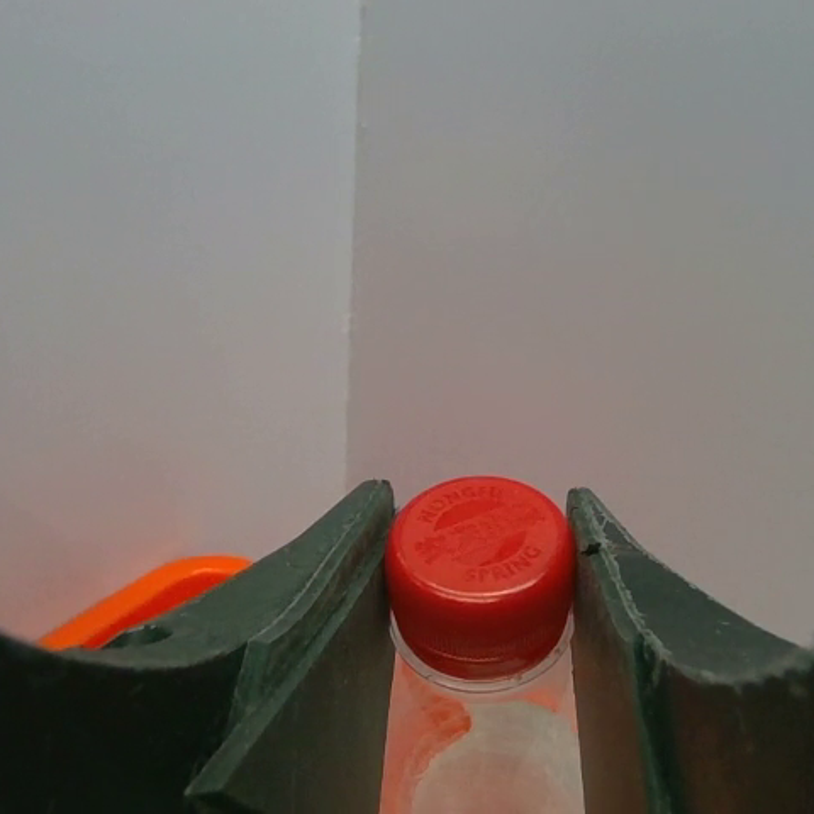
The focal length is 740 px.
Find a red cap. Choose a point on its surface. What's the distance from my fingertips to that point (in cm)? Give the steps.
Where the fingertips would meet: pixel (481, 499), depth ≈ 14.9 cm
Red cap: pixel (477, 551), depth ≈ 11.3 cm
Ahead = object depth - fingertip depth = 11.3 - 14.9 = -3.6 cm
Right of the fingertips ≈ 0.1 cm
Down from the fingertips ≈ 0.4 cm
Distance = √(ahead² + right² + down²) = √((-3.6)² + 0.1² + 0.4²) = 3.6 cm
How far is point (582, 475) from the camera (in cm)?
52.2
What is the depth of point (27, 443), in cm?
35.1
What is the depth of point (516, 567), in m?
0.110
